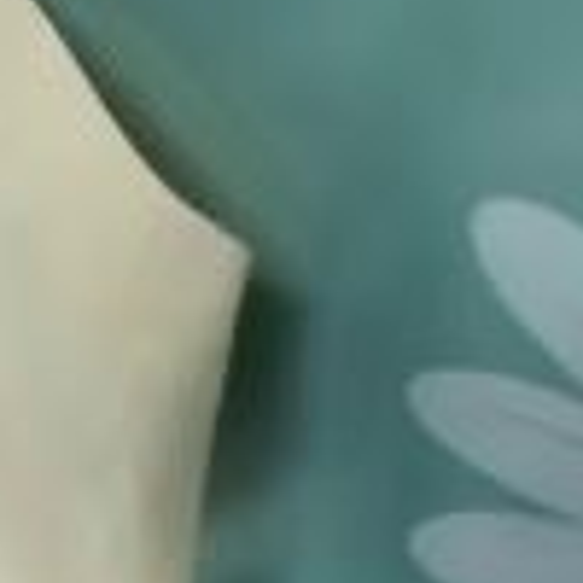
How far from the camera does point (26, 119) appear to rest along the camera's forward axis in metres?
0.180

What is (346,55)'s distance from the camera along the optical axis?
0.158 m

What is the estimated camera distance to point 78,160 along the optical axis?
0.178 meters

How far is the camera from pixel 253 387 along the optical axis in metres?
0.182

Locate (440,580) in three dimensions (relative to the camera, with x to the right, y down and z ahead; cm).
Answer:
(2.0, 3.9, 18.1)

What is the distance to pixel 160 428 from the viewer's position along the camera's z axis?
0.187 m

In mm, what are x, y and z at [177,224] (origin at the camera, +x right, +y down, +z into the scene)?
(-15, -9, 174)

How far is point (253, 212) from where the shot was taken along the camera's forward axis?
17.2 centimetres

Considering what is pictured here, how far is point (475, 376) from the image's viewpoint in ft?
0.548

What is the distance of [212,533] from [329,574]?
0.062 ft

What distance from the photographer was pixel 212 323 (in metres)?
0.176

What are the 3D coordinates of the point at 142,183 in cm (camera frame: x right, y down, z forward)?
(-1.9, -1.4, 17.5)

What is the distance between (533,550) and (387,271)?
0.042 meters

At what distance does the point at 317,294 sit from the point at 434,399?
20 mm

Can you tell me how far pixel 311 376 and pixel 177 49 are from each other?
4.5cm

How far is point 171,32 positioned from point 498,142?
1.67 inches

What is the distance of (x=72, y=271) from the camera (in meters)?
0.185

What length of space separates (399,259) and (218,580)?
62mm
